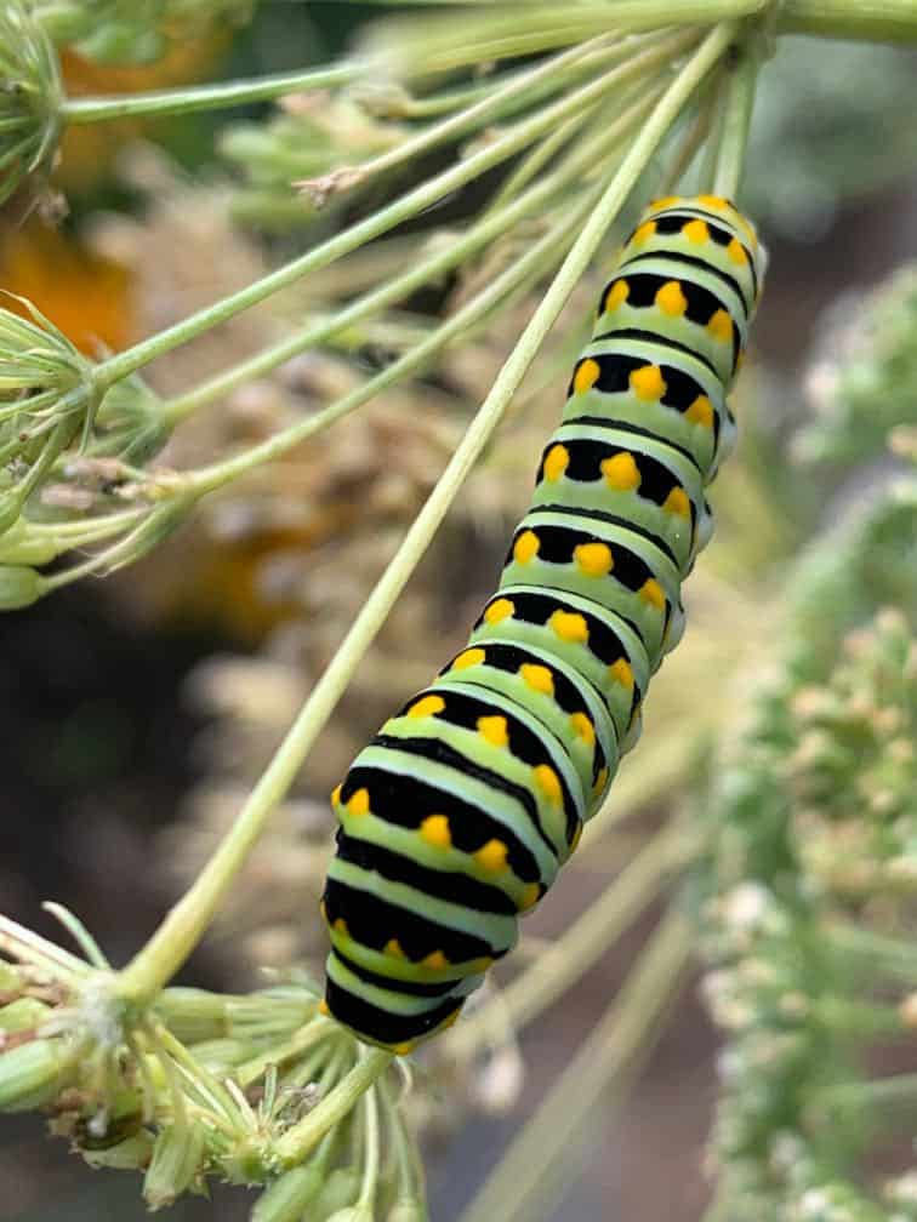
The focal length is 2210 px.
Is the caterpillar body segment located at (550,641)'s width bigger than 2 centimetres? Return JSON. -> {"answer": false}
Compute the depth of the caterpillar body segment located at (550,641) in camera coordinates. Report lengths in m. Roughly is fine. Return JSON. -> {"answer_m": 0.10}
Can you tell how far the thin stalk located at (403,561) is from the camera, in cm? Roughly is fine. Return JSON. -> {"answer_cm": 10}
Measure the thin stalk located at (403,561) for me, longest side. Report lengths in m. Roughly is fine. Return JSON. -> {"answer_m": 0.05}
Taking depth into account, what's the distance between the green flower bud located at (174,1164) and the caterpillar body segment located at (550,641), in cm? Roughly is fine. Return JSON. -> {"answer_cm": 3}
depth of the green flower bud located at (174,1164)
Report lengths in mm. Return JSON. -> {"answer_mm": 96}
